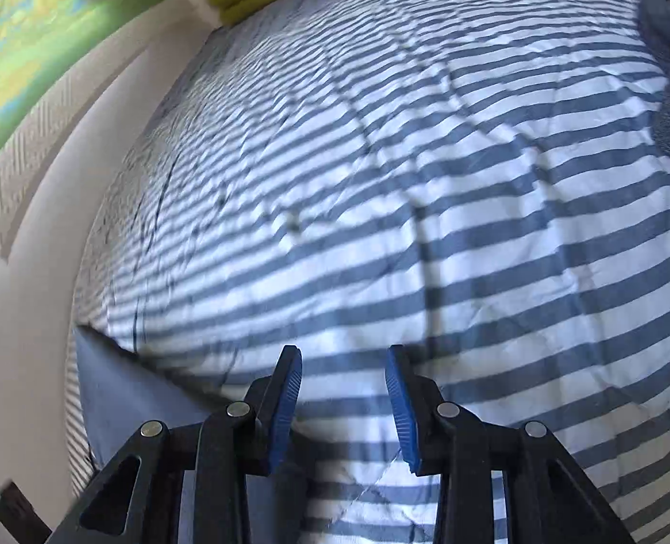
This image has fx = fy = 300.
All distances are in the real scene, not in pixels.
the point at x=188, y=234 to the point at x=476, y=117 dist: 26 cm
which farther the point at x=247, y=308 vs the point at x=460, y=182: the point at x=247, y=308
depth to the point at x=188, y=234: 27 cm
the point at x=427, y=370 distance to camera: 12 cm
farther of the point at x=476, y=117 and the point at x=455, y=277: the point at x=476, y=117
the point at x=247, y=365 depth estimate: 17 cm
est. distance the point at x=427, y=370 to the point at x=455, y=277: 4 cm
